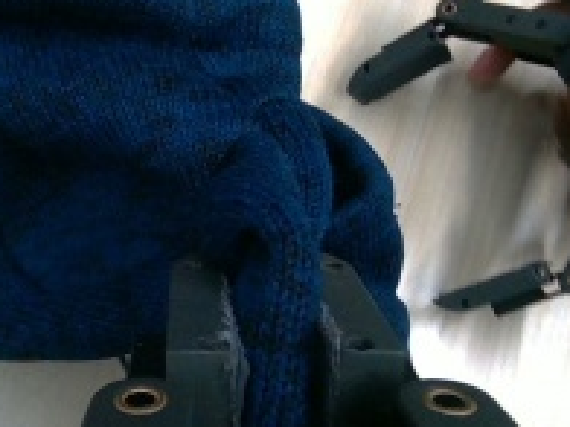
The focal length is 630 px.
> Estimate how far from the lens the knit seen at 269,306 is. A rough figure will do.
Maybe 9 cm.
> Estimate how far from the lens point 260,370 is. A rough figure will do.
Maybe 8 cm.
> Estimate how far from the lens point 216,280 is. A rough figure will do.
Maybe 10 cm.
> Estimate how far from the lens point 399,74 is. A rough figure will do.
Maybe 27 cm.
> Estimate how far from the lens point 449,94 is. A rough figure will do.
Maybe 30 cm.
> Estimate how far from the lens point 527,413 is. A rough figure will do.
Maybe 26 cm.
